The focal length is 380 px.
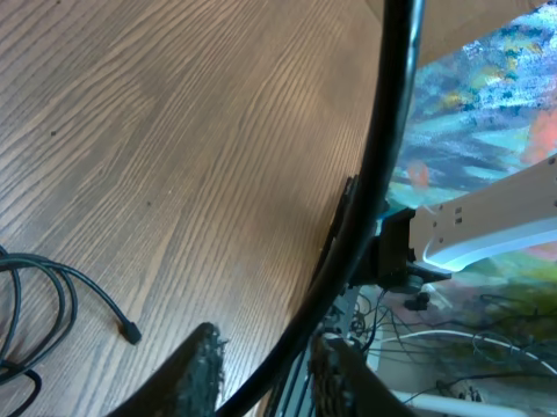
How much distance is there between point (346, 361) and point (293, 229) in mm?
443

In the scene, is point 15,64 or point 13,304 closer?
point 13,304

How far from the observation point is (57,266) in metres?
0.32

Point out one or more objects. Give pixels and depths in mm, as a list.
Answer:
- plug [130,334]: 347 mm

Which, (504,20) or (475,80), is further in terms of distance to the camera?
(475,80)

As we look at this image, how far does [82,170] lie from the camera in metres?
0.35

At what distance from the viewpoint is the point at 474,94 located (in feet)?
2.88

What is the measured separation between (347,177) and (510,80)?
495 mm

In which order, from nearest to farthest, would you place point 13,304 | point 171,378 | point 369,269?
point 171,378 < point 13,304 < point 369,269

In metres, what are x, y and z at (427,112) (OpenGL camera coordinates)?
(0.377, 0.242, -0.960)

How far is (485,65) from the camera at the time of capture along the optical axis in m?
0.82

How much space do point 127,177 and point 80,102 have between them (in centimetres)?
8.5

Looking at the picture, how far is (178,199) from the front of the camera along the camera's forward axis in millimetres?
413

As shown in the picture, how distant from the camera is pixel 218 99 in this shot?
0.48 meters

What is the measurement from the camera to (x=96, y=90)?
379 millimetres

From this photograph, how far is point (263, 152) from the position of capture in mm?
512

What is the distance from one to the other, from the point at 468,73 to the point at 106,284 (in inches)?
33.57

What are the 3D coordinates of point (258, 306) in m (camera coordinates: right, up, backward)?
(-0.025, -0.118, -0.452)
